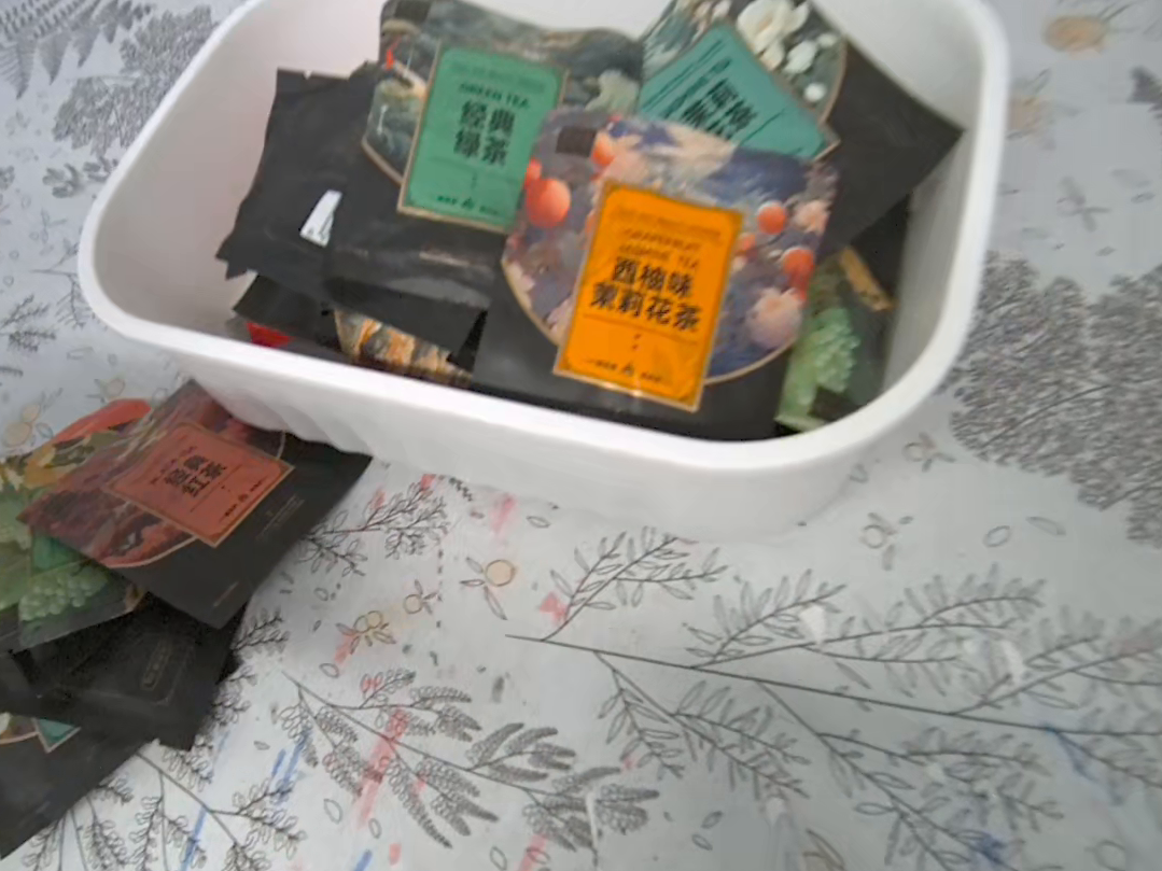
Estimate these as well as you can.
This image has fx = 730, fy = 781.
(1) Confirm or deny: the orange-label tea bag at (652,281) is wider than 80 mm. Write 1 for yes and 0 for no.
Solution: 0
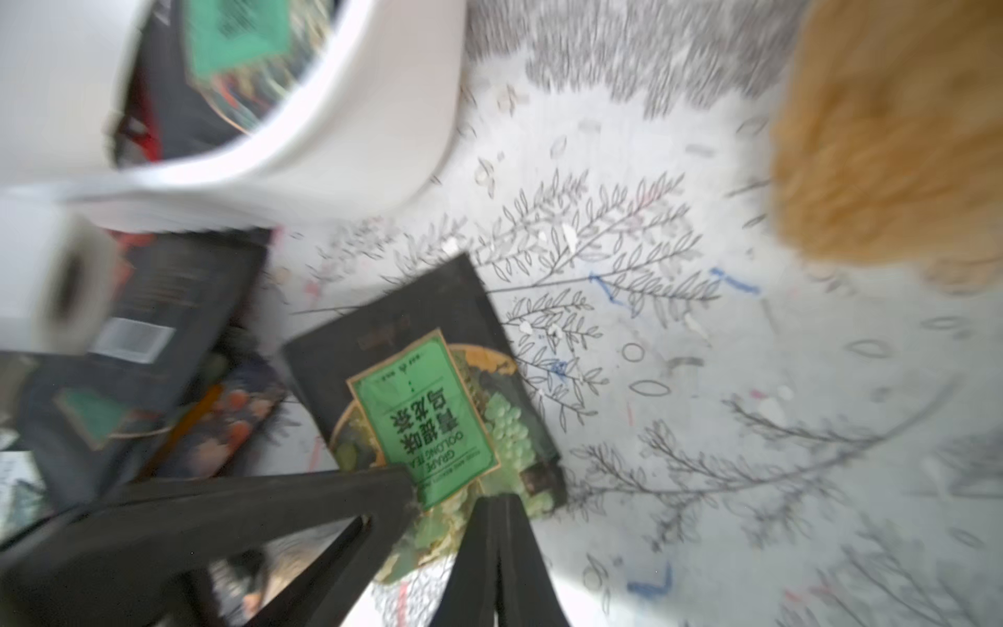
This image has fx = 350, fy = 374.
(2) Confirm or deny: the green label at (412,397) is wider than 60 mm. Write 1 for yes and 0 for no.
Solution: 0
